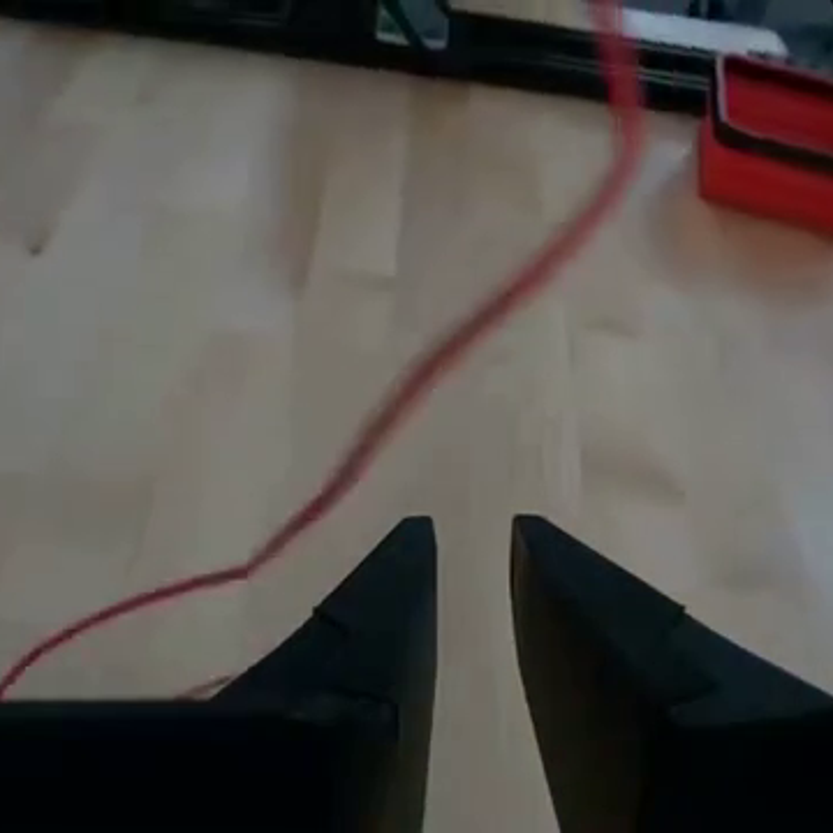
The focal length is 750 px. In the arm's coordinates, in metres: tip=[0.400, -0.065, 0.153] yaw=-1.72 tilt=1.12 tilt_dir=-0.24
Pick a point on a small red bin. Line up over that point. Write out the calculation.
Small red bin: pixel (804, 158)
Going straight down, the gripper lands at: (353, 830)
Gap right in the picture ≈ 0.235 m
Gap up in the picture ≈ 0.337 m
Picture right, in the arm's axes = (cos(yaw), sin(yaw)) = (cos(-1.72), sin(-1.72)) = (-0.149, -0.989)
Picture up, in the arm's axes = (-sin(yaw), cos(yaw)) = (0.989, -0.149)
Move = gap right * picture right + gap up * picture up = 0.235 * (-0.149, -0.989) + 0.337 * (0.989, -0.149) = (0.298, -0.283) m
Goal = tip + move = (0.400, -0.065) + (0.298, -0.283) = (0.698, -0.348) m
Distance to move = sqrt(0.298^2 + (-0.283)^2) = 0.411 m
Already lined up (within 0.02 m)? 0.411 >= 0.02, so no
